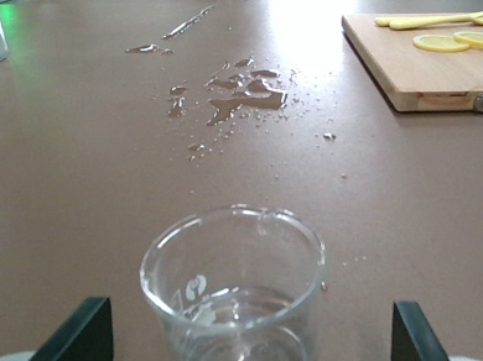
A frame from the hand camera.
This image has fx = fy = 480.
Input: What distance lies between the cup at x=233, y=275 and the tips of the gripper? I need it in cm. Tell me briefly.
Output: The distance separating the cup at x=233, y=275 from the fingertips is 4.7 cm.
